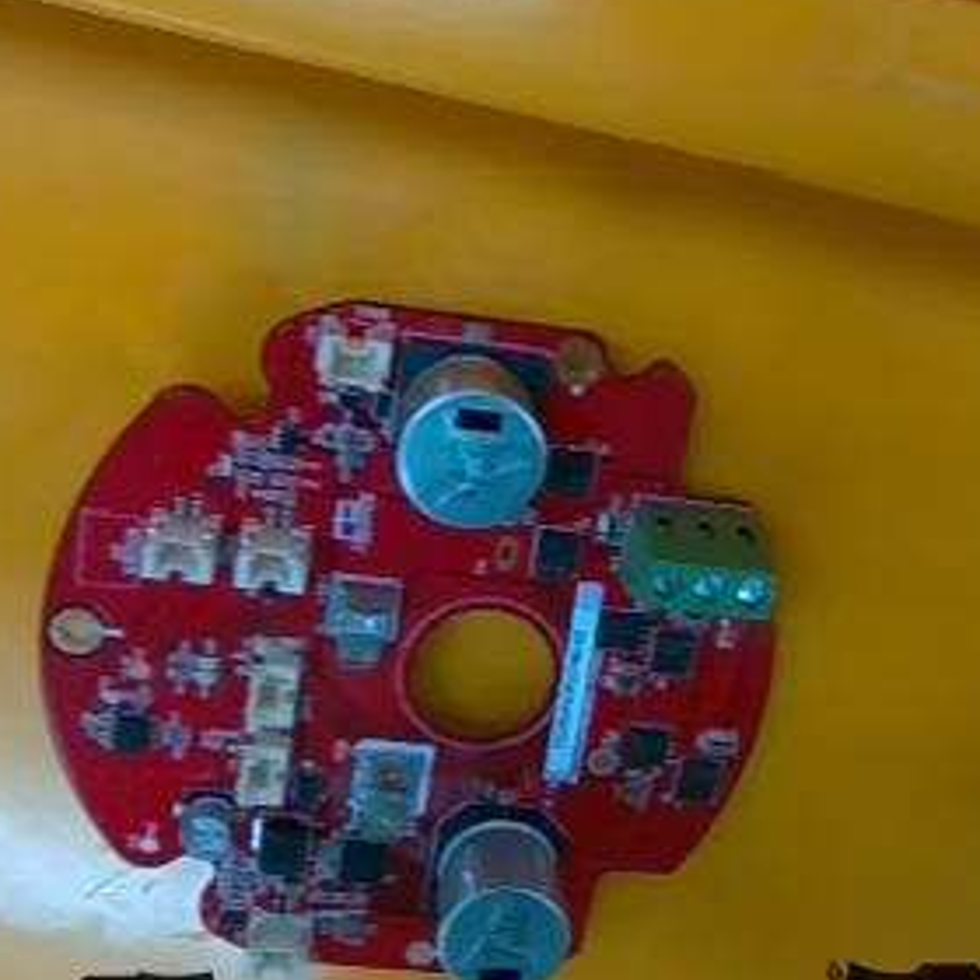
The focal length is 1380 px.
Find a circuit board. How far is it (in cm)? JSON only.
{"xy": [232, 645], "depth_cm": 17.3}
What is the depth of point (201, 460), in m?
0.167
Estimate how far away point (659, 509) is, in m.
0.169
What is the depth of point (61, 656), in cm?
17.3
